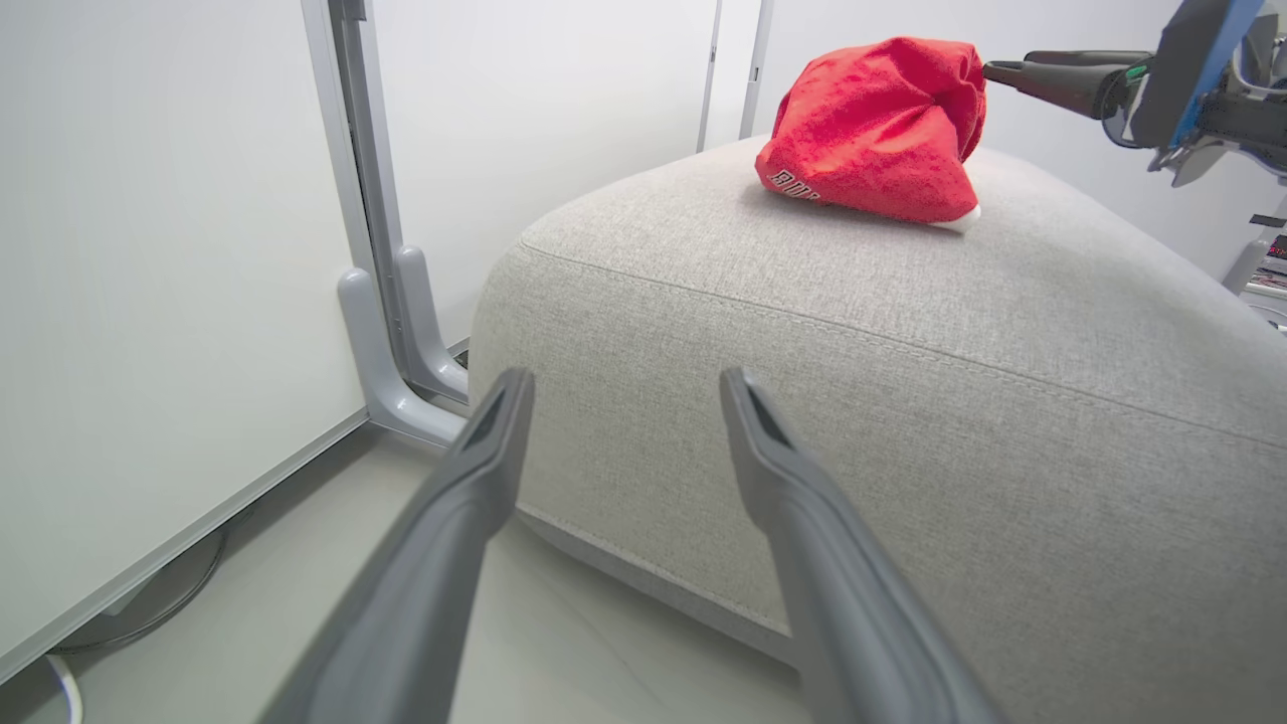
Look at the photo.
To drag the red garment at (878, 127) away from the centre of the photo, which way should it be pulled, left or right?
right
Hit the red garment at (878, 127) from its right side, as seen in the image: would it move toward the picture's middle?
yes
